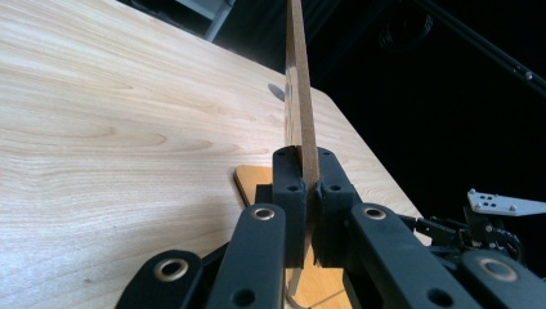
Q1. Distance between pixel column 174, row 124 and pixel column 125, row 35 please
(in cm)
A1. Approx. 14.0 centimetres.

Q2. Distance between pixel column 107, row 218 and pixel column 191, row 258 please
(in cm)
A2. Approx. 14.1 centimetres.

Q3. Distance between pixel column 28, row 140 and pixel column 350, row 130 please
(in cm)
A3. Approx. 56.5 centimetres.

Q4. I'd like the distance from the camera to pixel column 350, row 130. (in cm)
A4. Approx. 62.9 centimetres.

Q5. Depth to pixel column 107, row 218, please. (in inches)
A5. Approx. 6.7 inches.

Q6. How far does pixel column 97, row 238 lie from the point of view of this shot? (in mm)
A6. Approx. 160 millimetres.

